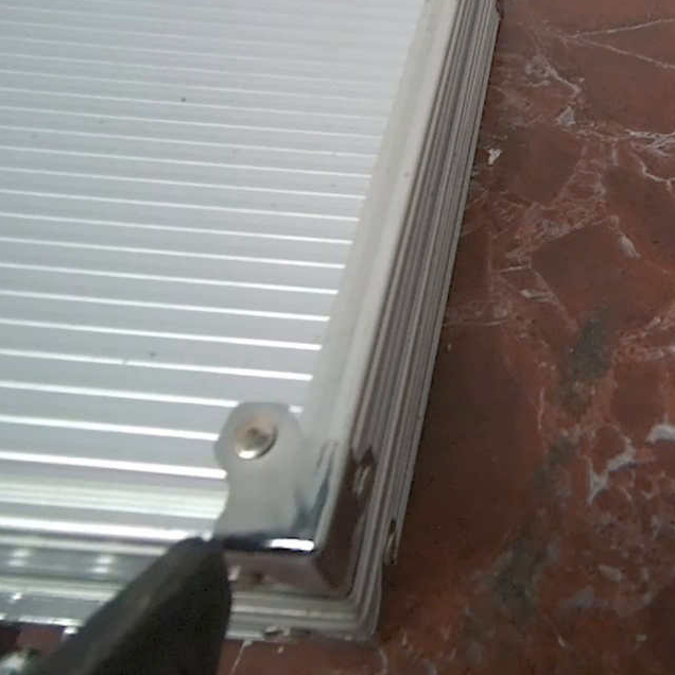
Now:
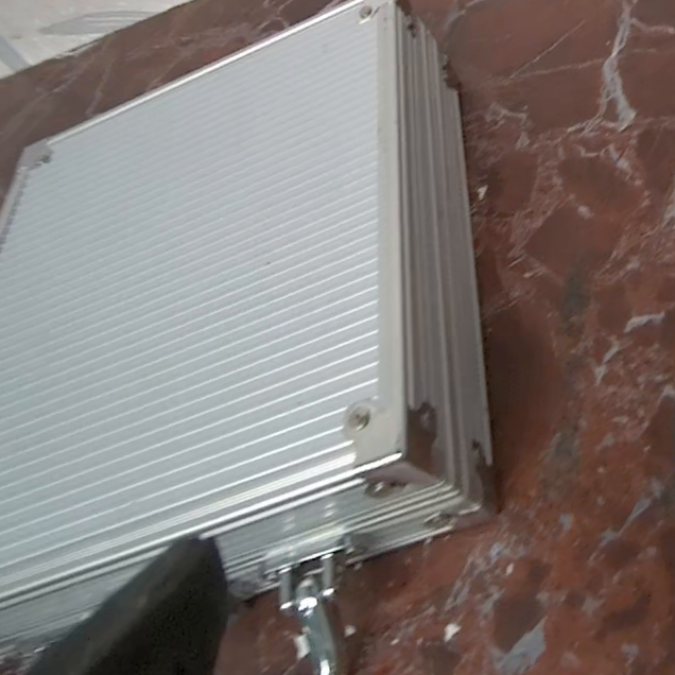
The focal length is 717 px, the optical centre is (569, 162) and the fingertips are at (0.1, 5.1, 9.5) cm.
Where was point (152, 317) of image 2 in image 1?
out of view
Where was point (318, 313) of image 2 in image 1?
[239, 215]
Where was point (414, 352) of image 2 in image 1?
[380, 359]
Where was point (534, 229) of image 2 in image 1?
[552, 237]
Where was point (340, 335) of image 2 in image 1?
[263, 270]
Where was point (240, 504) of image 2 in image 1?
out of view
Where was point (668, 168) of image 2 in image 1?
out of view
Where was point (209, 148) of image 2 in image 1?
out of view
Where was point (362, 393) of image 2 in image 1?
[274, 389]
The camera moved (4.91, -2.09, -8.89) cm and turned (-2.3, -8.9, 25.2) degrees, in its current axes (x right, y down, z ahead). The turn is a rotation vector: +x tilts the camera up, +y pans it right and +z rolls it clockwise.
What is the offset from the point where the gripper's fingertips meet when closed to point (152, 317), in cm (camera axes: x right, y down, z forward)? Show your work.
In image 1: out of view, so can't triangulate
Depth by eye ~ 25.8 cm
Right of the camera ~ -15.0 cm
Down from the camera ~ 5.2 cm
Offset = (right, down, depth) - fingertips = (-15.0, 5.2, 25.8) - (0.1, 5.1, 9.5) = (-15.1, 0.1, 16.3) cm
Between the fingers? no
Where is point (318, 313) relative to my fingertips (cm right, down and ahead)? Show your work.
In image 1: (239, 215)
Lens distortion: small
Without the rotation = (239, 215) rotated by (2.3, 8.9, -25.2) degrees = (408, 289)
Disparity in x = 408 - 318 = 90 px
Pixels from centre = 408 - 569 = -161 px
Depth = (focal length * move right - pixels from centre * move ahead) / disparity = (717 * 4.91 - (-161) * (-8.89)) / 90 = (3520.47 - 1431.29) / 90 = 2089.18 / 90 = 23.2 cm
Right of the camera ~ -8.1 cm
Down from the camera ~ 4.6 cm
Offset = (right, down, depth) - fingertips = (-8.1, 4.6, 23.2) - (0.1, 5.1, 9.5) = (-8.2, -0.5, 13.7) cm
Between the fingers? no
